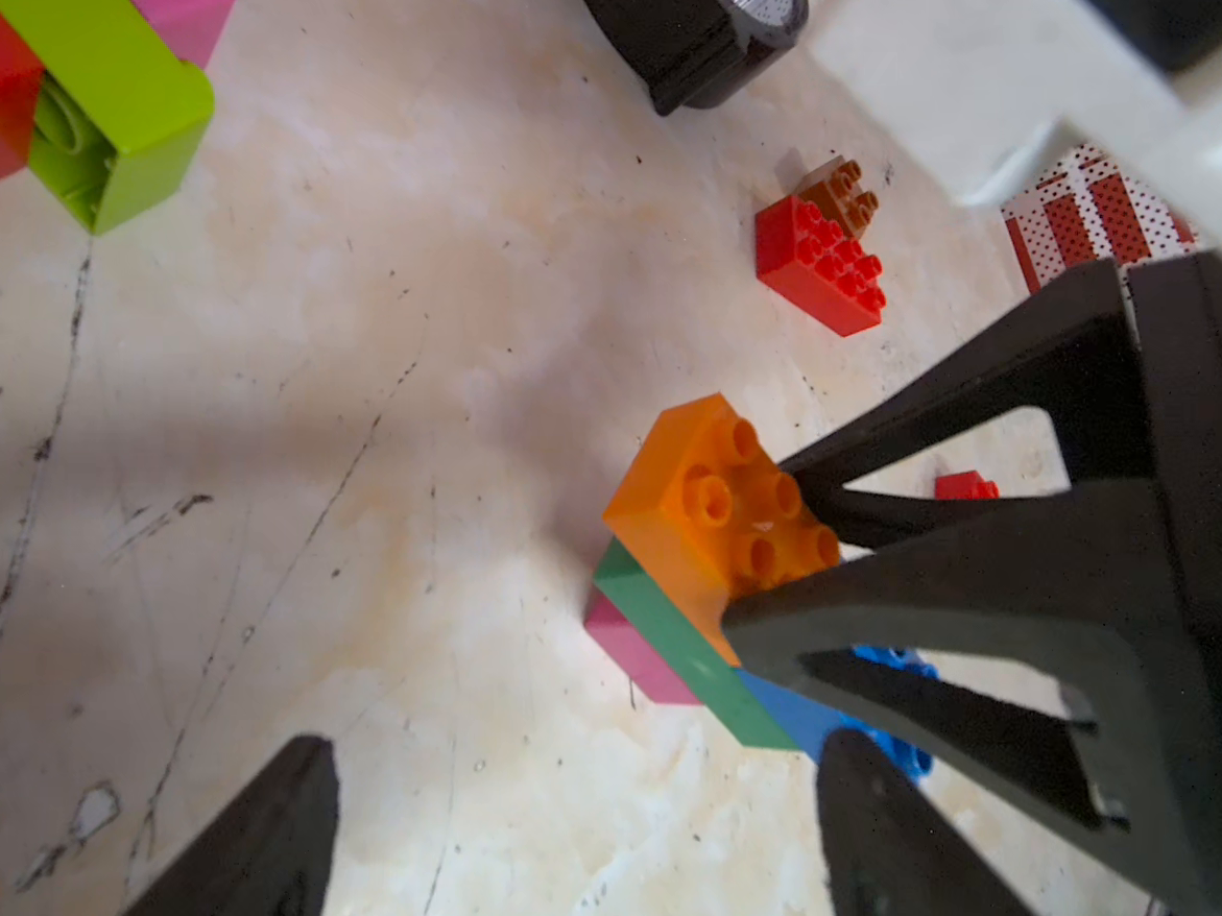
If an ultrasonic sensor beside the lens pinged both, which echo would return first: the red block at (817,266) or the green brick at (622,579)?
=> the green brick
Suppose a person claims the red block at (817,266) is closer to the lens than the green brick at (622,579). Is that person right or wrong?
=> wrong
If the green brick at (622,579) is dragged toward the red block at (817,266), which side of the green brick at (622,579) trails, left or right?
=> left
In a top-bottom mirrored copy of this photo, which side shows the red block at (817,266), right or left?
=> right
